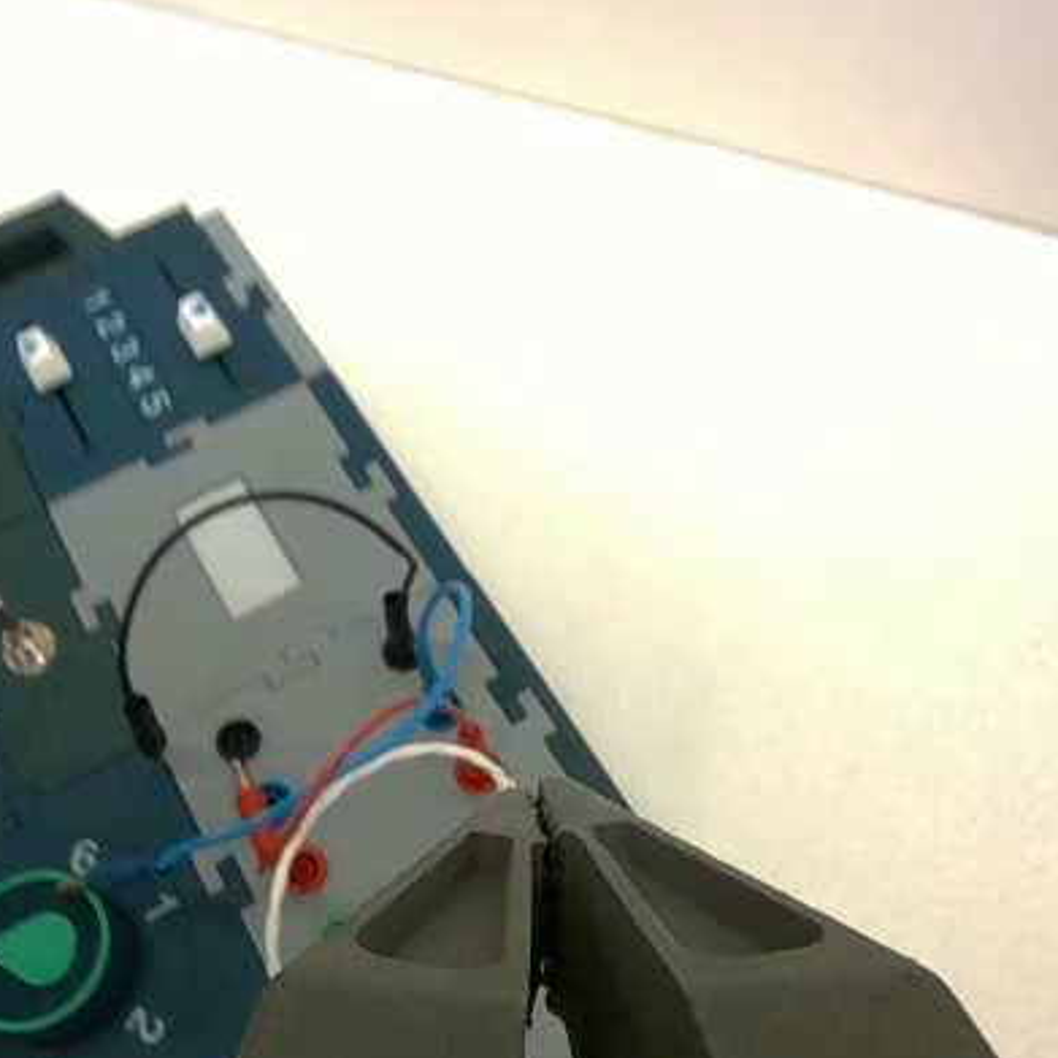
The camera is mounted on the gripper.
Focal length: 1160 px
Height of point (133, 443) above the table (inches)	3
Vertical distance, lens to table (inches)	16
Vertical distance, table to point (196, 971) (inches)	3
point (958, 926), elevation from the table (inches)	0
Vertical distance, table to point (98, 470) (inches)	3
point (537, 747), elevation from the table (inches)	3
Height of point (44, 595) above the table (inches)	3
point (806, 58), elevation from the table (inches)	1
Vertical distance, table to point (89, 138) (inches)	0
